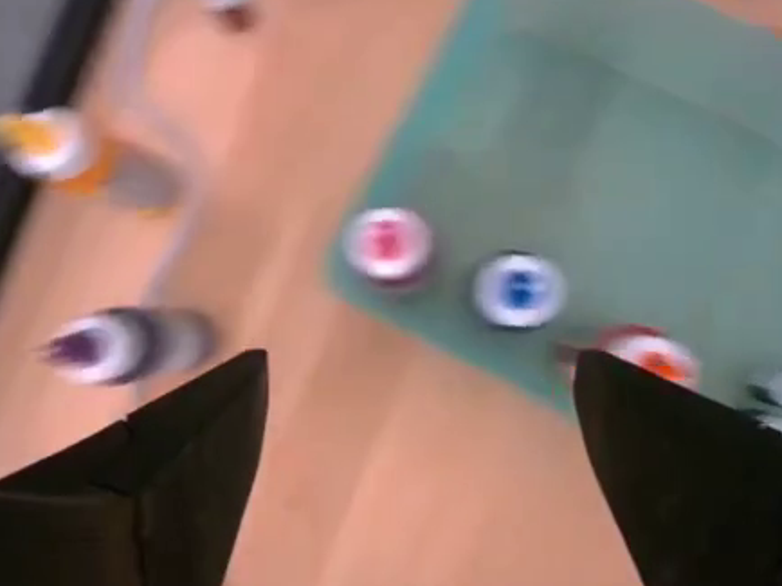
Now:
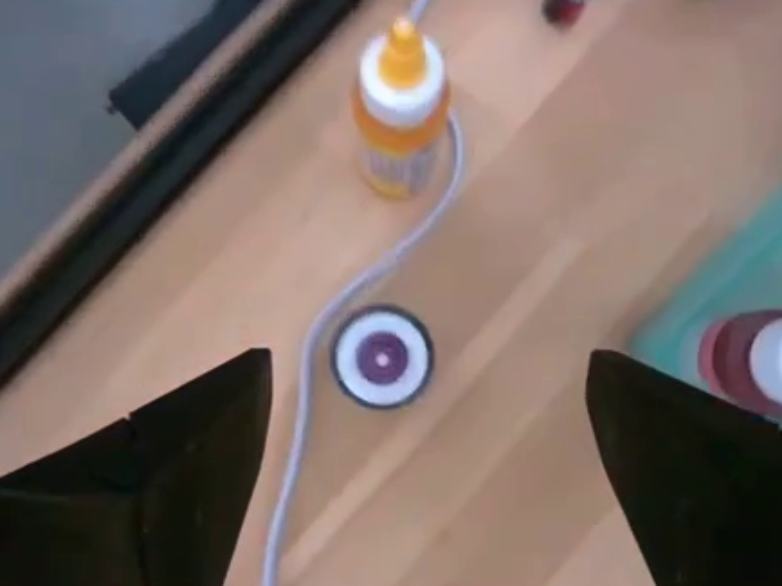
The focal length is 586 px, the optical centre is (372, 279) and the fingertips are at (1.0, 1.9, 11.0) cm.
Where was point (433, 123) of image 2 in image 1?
[103, 164]
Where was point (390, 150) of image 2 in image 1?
[91, 190]
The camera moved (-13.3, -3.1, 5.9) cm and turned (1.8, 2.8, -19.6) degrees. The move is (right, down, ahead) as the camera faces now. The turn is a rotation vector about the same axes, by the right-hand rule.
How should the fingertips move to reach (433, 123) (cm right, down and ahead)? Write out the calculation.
Same point in image 1: (103, 164)
Lens distortion: small
Without the rotation = (103, 164) rotated by (-1.8, -2.8, 19.6) degrees = (123, 91)
Shift in x = 123 − 433 = -310 px
Pixels from centre = 123 − 372 = -249 px
Depth = (focal length × move right − pixels from centre × move ahead) / shift = (586 × (-13.3) − (-249) × 5.9) / (-310) = (-7793.8 − (-1469.1)) / (-310) = -6324.7 / (-310) = 20.4 cm
Right of the camera = (x − centre x) × depth / focal length = (433 − 372) × 20.4 / 586 = 2.1 cm
Down from the camera = (y − centre y) × depth / focal length = (123 − 279) × 20.4 / 586 = -5.4 cm
From the fingertips = (right, down, depth) − fingertips = (2.1, -5.4, 20.4) − (1.0, 1.9, 11.0) = (1.1, -7.3, 9.4) cm
Between the fingers? no
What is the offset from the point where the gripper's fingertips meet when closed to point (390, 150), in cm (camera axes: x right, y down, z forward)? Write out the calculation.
Same point in image 1: (91, 190)
Lens distortion: small
Without the rotation = (91, 190) rotated by (-1.8, -2.8, 19.6) degrees = (102, 111)
Shift in x = 102 − 390 = -288 px
Pixels from centre = 102 − 372 = -270 px
Depth = (focal length × move right − pixels from centre × move ahead) / shift = (586 × (-13.3) − (-270) × 5.9) / (-288) = (-7793.8 − (-1593)) / (-288) = -6200.8 / (-288) = 21.5 cm
Right of the camera = (x − centre x) × depth / focal length = (390 − 372) × 21.5 / 586 = 0.7 cm
Down from the camera = (y − centre y) × depth / focal length = (150 − 279) × 21.5 / 586 = -4.7 cm
From the fingertips = (right, down, depth) − fingertips = (0.7, -4.7, 21.5) − (1.0, 1.9, 11.0) = (-0.3, -6.6, 10.5) cm
Between the fingers? no
